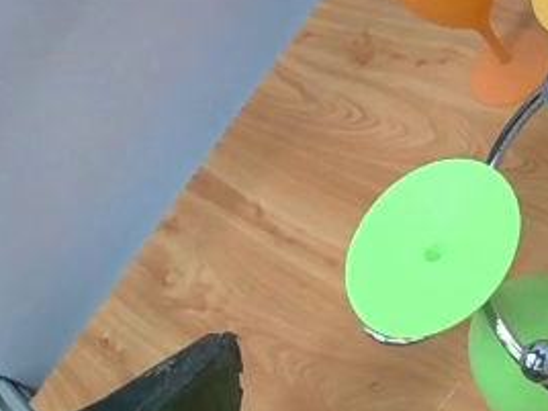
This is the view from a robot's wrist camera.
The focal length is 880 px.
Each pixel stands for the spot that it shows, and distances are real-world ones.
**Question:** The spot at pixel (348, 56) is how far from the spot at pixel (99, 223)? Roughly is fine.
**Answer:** approx. 290 mm

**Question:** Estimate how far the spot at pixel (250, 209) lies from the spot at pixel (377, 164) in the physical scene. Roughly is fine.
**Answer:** approx. 130 mm

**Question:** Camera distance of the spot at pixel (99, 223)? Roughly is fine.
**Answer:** approx. 891 mm

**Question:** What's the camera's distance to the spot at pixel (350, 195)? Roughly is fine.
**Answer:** approx. 720 mm

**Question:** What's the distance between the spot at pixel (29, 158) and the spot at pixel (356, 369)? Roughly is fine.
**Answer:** approx. 376 mm

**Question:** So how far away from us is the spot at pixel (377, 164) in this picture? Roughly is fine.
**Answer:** approx. 718 mm

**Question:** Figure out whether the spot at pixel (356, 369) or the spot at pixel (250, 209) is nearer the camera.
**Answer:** the spot at pixel (356, 369)

